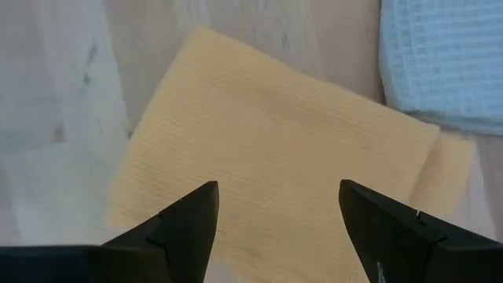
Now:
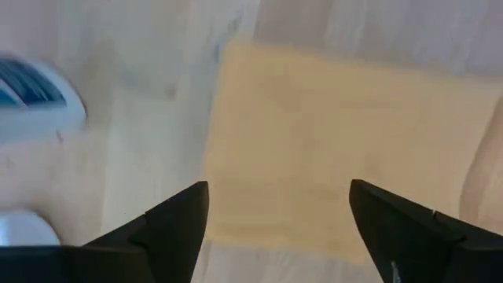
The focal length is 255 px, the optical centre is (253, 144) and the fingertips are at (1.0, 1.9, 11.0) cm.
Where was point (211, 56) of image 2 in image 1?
[85, 85]
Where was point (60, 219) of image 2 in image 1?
out of view
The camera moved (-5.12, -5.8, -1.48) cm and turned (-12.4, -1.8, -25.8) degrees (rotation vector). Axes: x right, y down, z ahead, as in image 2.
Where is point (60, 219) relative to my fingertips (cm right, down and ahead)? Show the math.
In image 1: out of view, so can't triangulate
Depth ≈ 21.9 cm
Right of the camera ≈ -16.8 cm
Down from the camera ≈ 6.6 cm
From the fingertips = (right, down, depth) - fingertips = (-16.8, 6.6, 21.9) - (1.0, 1.9, 11.0) = (-17.8, 4.7, 10.9) cm
Between the fingers? no
